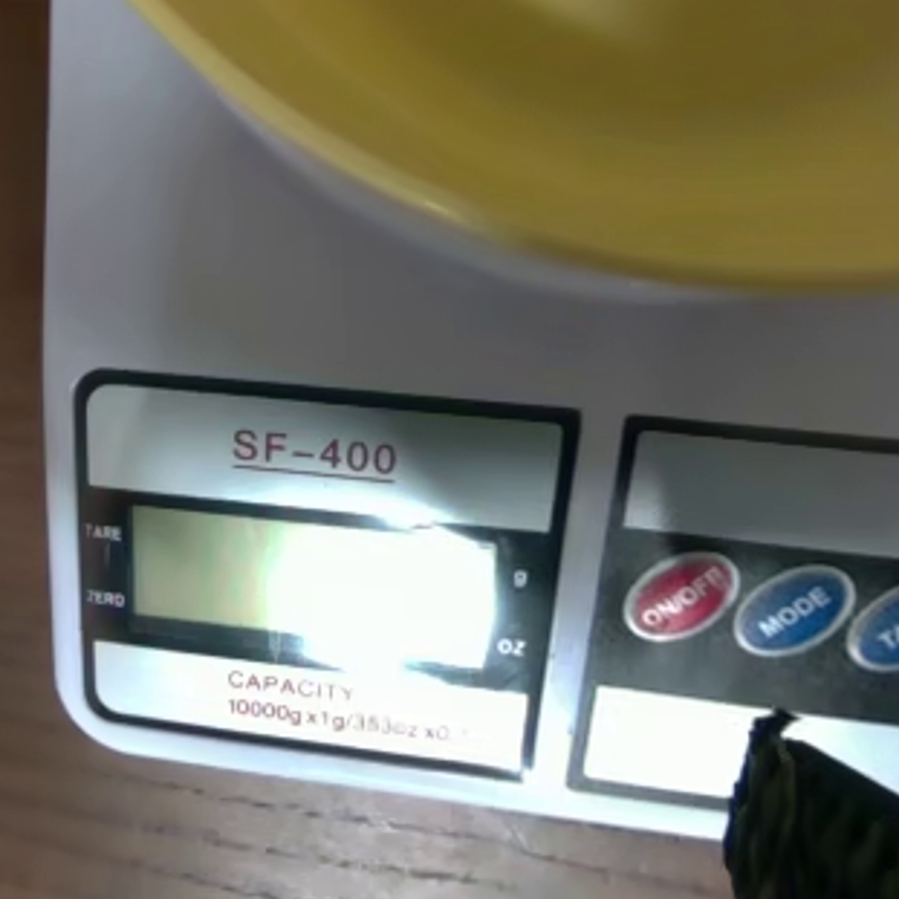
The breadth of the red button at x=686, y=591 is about 1.1 centimetres.
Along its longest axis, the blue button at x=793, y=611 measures 1.6 centimetres.
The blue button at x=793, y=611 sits 12.3 centimetres from the camera.
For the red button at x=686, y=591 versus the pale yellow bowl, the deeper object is the red button.
